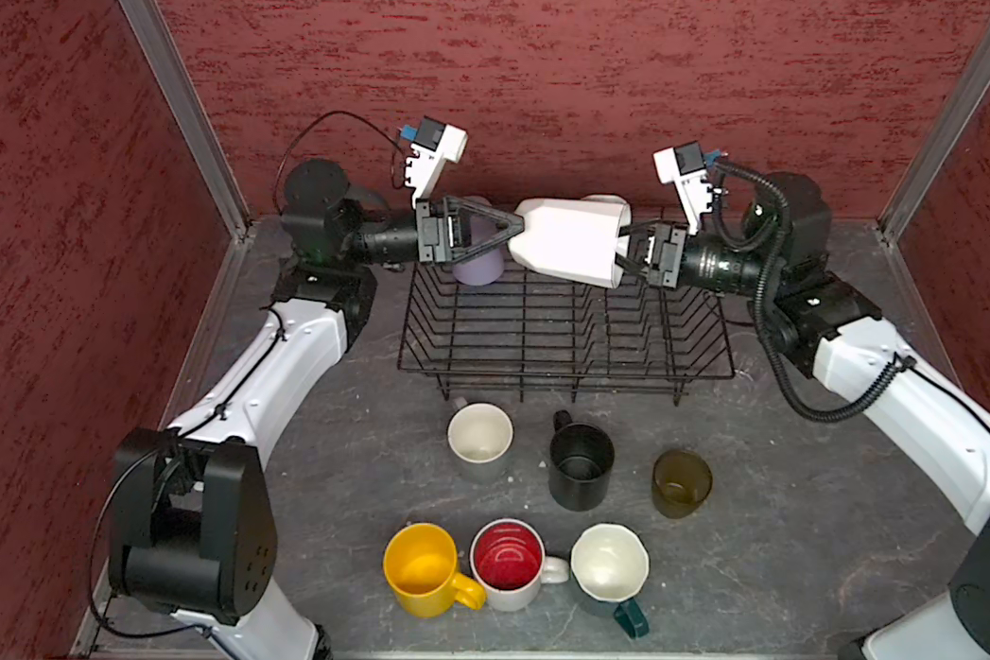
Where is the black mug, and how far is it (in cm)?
(581, 456), 90.9 cm
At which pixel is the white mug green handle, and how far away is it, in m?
(611, 560), 0.826 m
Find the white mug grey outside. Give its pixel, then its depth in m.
(477, 431), 0.902 m
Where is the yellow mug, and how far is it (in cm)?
(421, 561), 83.8 cm
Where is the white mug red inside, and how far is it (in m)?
(510, 559), 0.852 m
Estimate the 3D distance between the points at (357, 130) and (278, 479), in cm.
55.6
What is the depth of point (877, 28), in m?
0.99
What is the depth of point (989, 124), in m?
1.03
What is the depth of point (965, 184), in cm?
108.7
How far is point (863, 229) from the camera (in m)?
1.24
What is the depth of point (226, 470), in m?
0.45
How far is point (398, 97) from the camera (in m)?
1.07
